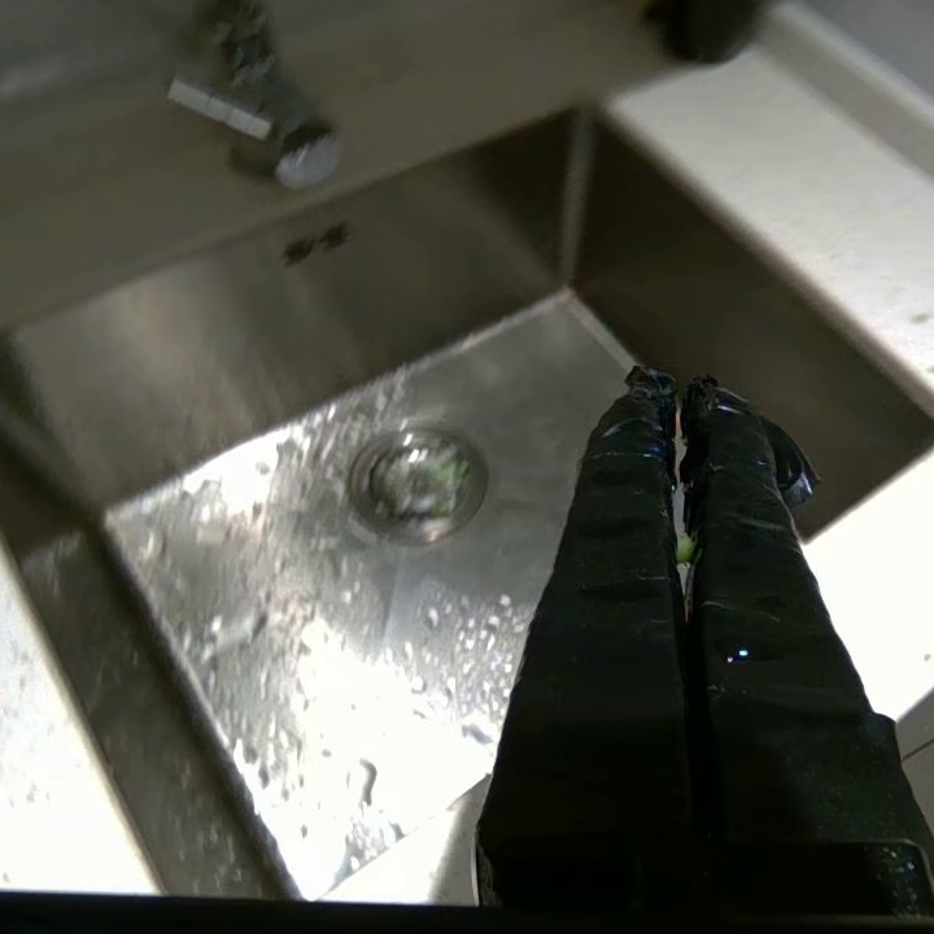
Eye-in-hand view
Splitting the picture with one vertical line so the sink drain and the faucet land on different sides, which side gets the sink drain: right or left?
Right

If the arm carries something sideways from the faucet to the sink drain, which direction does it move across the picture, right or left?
Right

